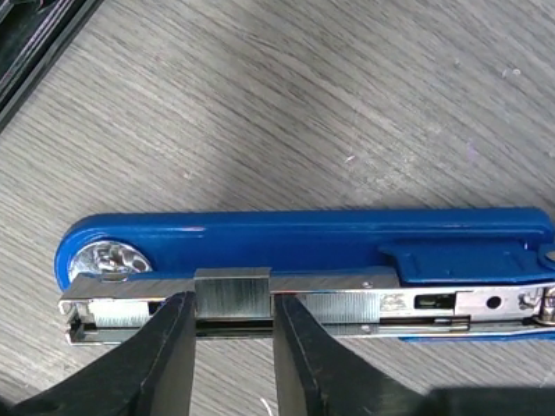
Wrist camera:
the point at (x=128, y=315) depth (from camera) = 150 mm
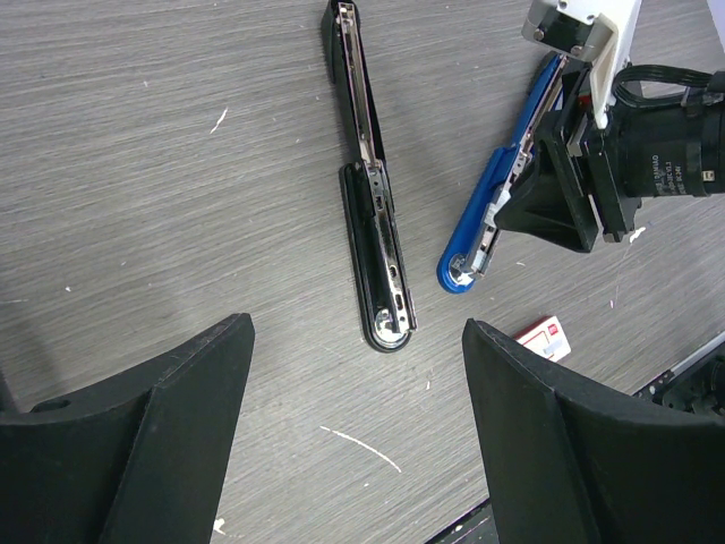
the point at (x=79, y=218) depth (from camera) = 296 mm
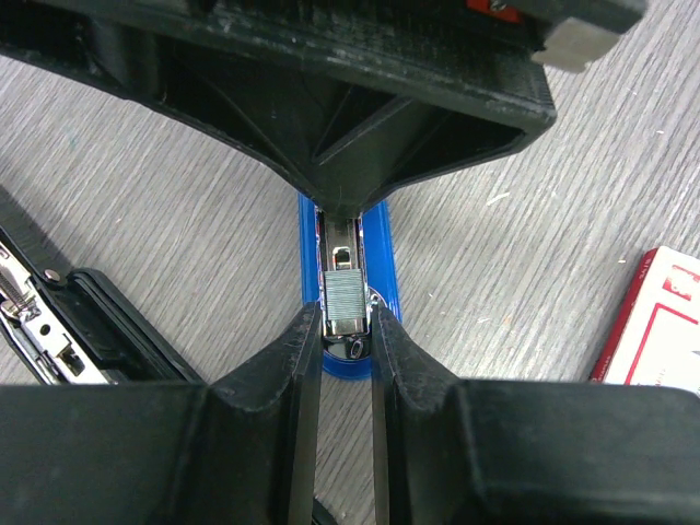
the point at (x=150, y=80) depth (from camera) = 63 mm
